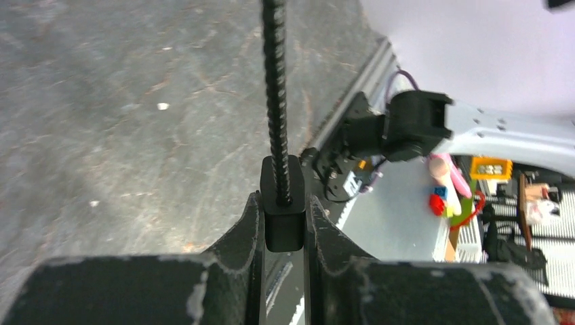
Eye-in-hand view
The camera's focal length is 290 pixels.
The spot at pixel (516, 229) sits 302.2 cm from the camera.
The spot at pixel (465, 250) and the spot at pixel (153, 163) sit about 111.9 cm from each other.
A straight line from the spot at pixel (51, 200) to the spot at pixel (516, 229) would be 382.3 cm long.
